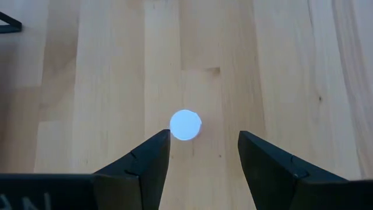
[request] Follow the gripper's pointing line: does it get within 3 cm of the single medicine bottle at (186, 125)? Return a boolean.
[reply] True
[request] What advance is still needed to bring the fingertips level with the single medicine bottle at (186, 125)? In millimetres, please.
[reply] About 51 mm.
